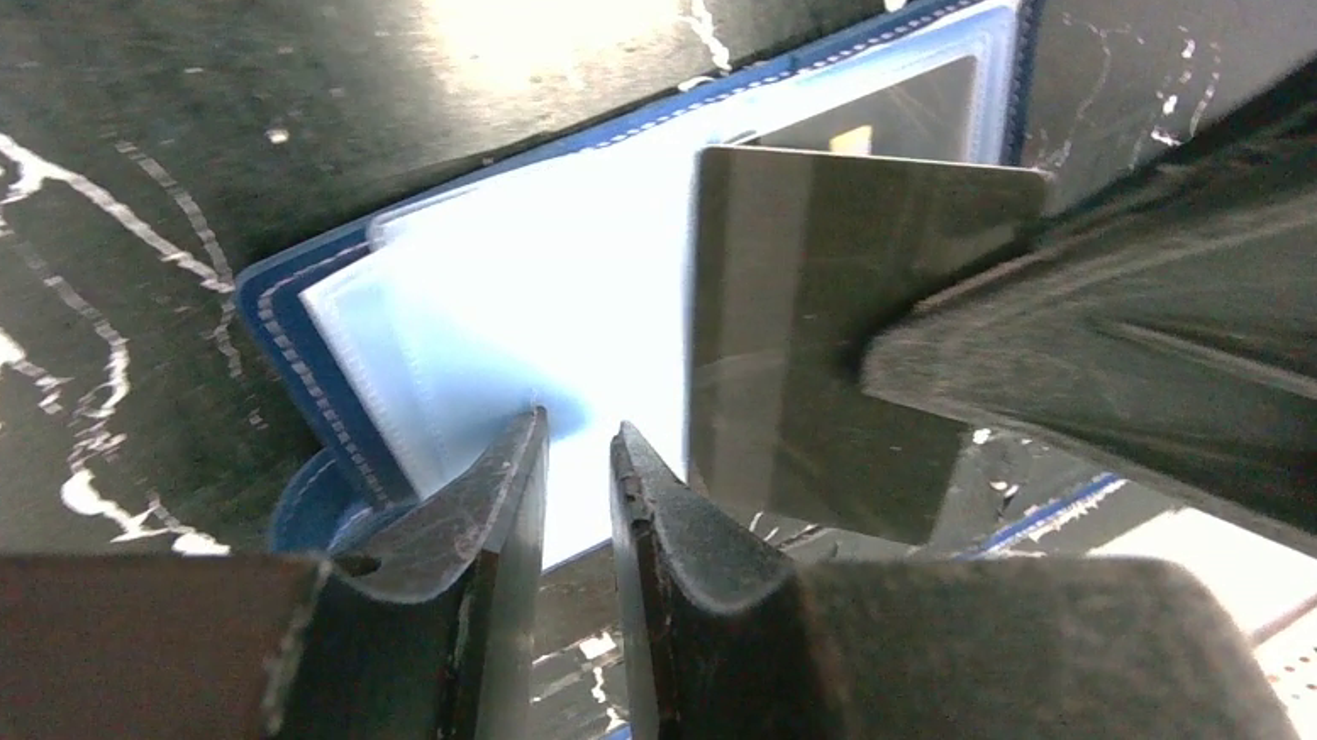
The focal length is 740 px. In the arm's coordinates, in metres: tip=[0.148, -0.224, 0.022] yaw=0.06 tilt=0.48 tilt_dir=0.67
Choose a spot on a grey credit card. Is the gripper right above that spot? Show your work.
Grey credit card: pixel (839, 236)
Going straight down, the gripper lands at: (572, 426)
Gap right in the picture: about 0.044 m
Gap up in the picture: about 0.042 m
Picture right, in the arm's axes = (cos(yaw), sin(yaw)) = (cos(0.06), sin(0.06)) = (0.998, 0.060)
Picture up, in the arm's axes = (-sin(yaw), cos(yaw)) = (-0.060, 0.998)
Move = gap right * picture right + gap up * picture up = 0.044 * (0.998, 0.060) + 0.042 * (-0.060, 0.998) = (0.041, 0.045) m
Goal = tip + move = (0.148, -0.224) + (0.041, 0.045) = (0.189, -0.179) m
Length of the move = sqrt(0.041^2 + 0.045^2) = 0.061 m
Lined up (within 0.02 m)? 0.061 >= 0.02, so no
